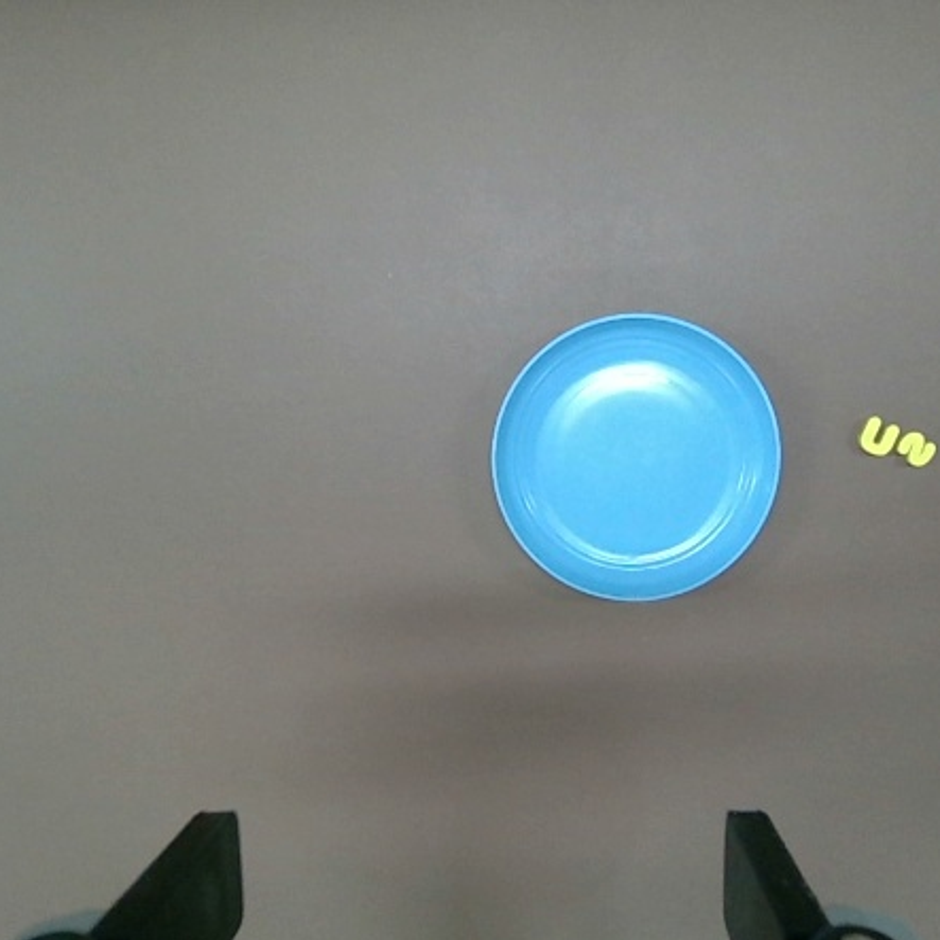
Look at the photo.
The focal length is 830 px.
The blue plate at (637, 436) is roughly 20 cm across.
